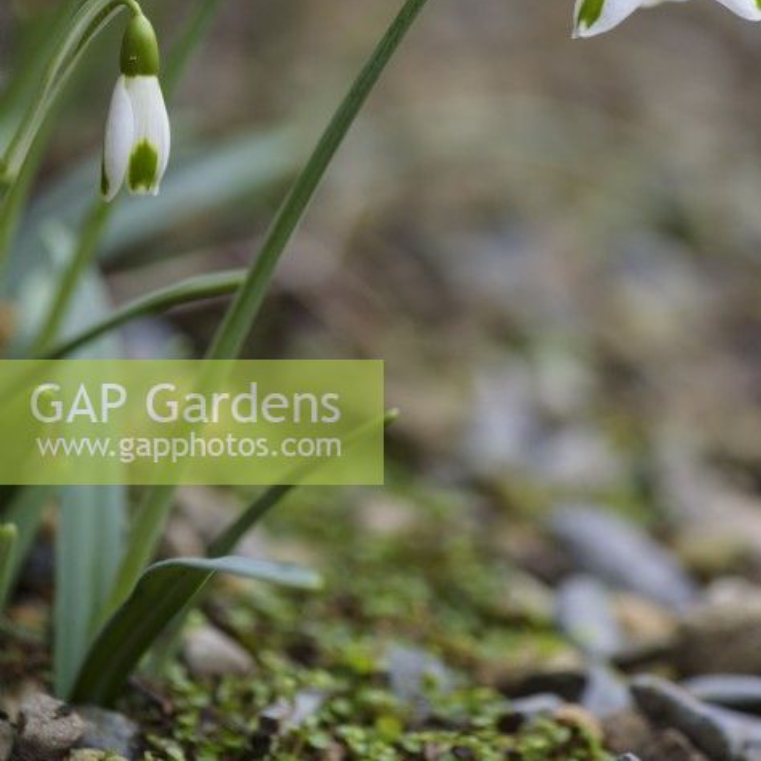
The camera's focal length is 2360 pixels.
- How far into the scene is the green flower stem at (329,145), counting from the camera in centimetres? Roughly is fine.
- 31 cm
- For this image, determine the depth of the small pebble at (747,630). In centimetres, please. Roughly is fine.
- 40 cm
- Give the depth of the slender green leaf at (161,610) relative to the camera. In centimetres, please. Roughly is fine.
- 33 cm
- Point (410,376) or point (712,564): which one is nearer the camera?
- point (712,564)
- depth of point (644,476)
In centimetres, please. Roughly is fine.
- 50 cm
- What's the distance to point (506,520) from the camera position in centimetres? Roughly is fine.
- 47 cm
- Find the real distance, not the image one, between the green flower stem at (329,145) and point (506,520). In centimetres, please. Roughly is fine.
- 17 cm
- Quick check: how far is the small pebble at (747,630) from the slender green leaf at (161,610) in centimetres? Roughly is fine.
- 11 cm
